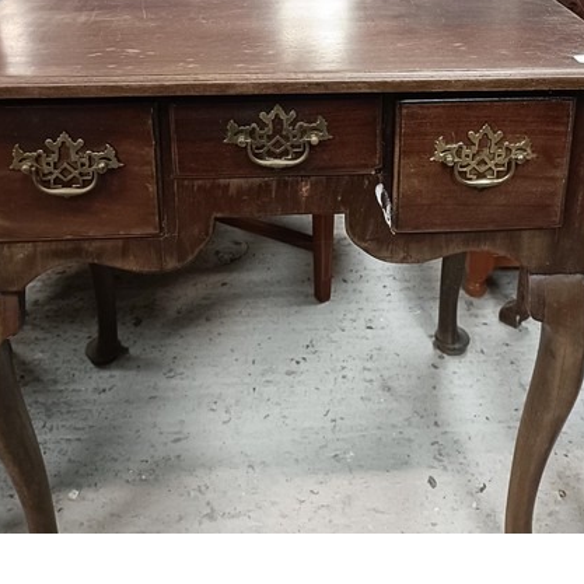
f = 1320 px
<question>Depth to the drawer at pixel column 277, row 137, please. Give it in cm. Return JSON.</question>
<answer>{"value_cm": 144}</answer>
<question>The table leg at pixel column 548, row 384 is how far from the camera? Give it in cm. Return JSON.</question>
<answer>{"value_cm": 158}</answer>
<question>Check: the brass hardware at pixel column 65, row 165 nearer than 190 cm to camera? Return JSON.</question>
<answer>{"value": true}</answer>
<question>Could you estimate how far the spot at column 191, row 52 is from the camera? Give it in cm. Return JSON.</question>
<answer>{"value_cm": 147}</answer>
